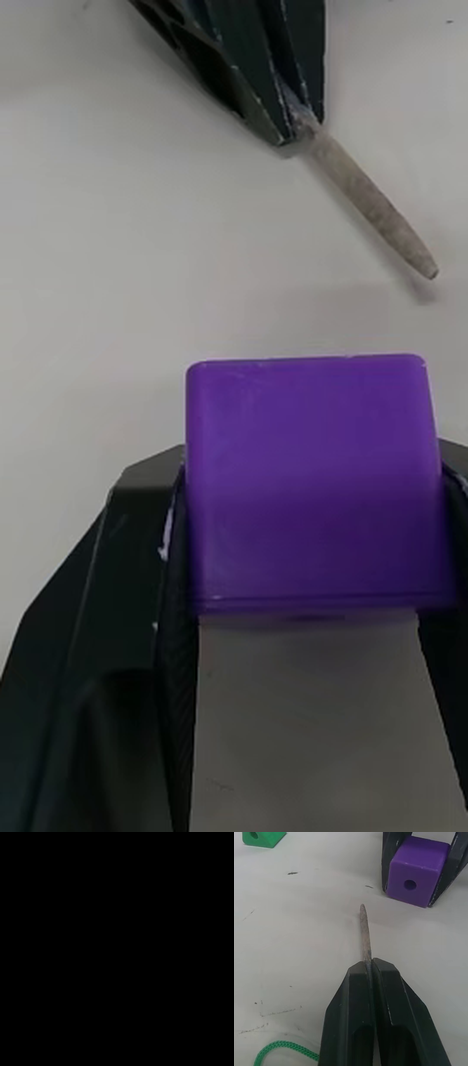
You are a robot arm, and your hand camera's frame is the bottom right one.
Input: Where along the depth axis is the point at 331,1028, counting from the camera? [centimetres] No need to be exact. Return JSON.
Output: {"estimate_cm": 6}
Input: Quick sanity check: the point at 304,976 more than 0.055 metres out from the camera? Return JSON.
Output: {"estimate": true}
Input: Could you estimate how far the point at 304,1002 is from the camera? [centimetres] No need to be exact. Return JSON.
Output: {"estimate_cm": 10}
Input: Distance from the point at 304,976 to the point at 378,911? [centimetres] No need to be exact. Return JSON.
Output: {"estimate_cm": 6}
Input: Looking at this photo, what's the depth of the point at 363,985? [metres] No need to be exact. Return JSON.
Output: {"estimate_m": 0.07}
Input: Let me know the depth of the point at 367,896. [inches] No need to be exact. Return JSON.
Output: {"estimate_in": 5}
